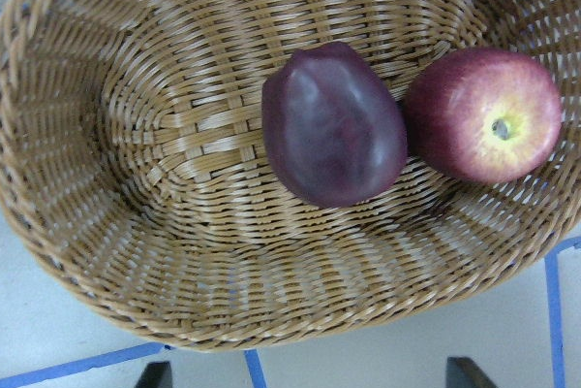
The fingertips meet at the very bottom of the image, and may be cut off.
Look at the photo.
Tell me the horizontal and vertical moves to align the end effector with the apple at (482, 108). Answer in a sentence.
Relative to where the gripper currently aims, the apple at (482, 108) lies 96 mm to the right and 100 mm up.
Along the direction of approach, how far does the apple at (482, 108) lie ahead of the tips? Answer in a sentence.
Depth-wise, along the approach, the apple at (482, 108) lies in front of the fingers by 84 mm.
